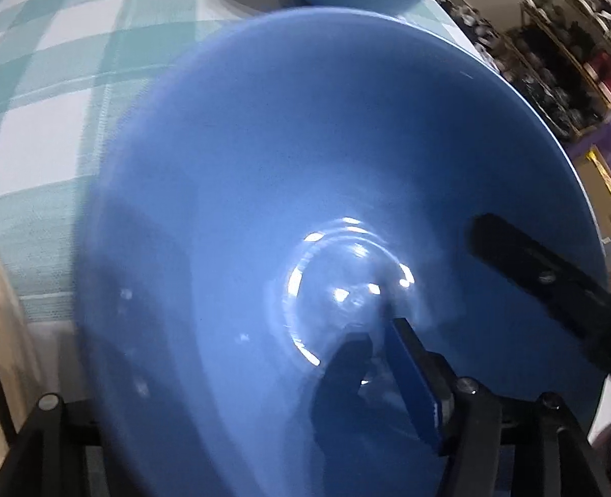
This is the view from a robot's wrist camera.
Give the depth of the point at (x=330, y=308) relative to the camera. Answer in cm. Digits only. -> 13.3
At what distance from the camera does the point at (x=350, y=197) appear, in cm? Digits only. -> 13.8
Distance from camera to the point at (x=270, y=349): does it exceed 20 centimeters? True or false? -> false
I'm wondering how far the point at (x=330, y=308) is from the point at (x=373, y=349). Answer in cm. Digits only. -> 2.9
